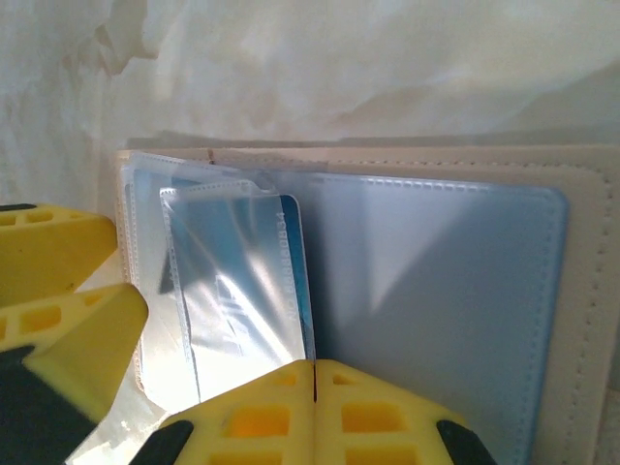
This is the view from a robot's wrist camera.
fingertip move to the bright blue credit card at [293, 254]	0.5 centimeters left, 2.7 centimeters up, 1.5 centimeters forward
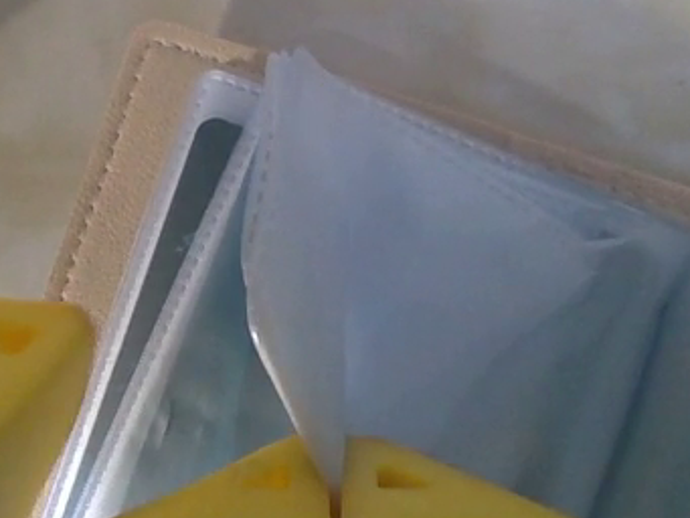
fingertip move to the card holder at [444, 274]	1.6 centimeters right, 1.3 centimeters up, 2.4 centimeters forward
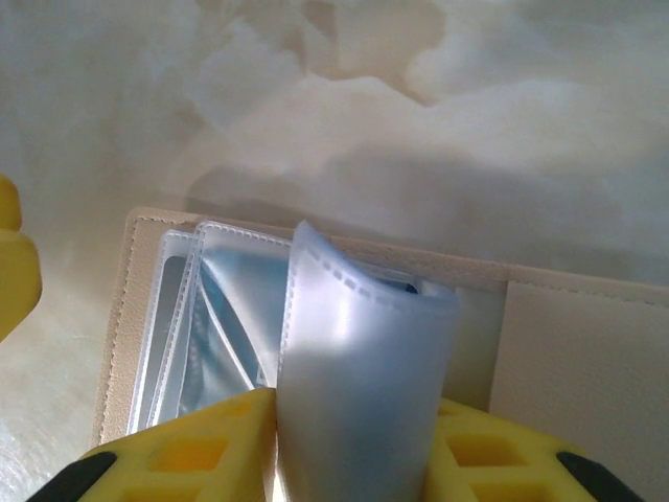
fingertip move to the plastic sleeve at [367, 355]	0.4 centimeters right, 3.2 centimeters up, 1.9 centimeters back
